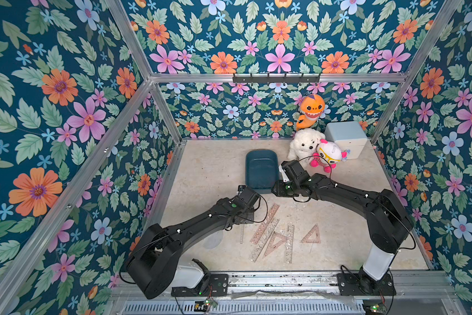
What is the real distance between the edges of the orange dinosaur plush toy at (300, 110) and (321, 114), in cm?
10.5
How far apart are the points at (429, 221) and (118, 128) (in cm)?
128.7
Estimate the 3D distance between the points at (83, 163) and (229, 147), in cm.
67.9
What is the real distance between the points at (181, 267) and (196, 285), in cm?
13.8
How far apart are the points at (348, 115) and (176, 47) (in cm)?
91.7
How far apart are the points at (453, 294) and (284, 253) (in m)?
0.623
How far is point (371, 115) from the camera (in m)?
1.145
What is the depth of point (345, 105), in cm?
109.4
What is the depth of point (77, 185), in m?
0.574
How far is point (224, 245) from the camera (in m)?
0.849
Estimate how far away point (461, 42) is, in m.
0.716
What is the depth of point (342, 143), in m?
1.021
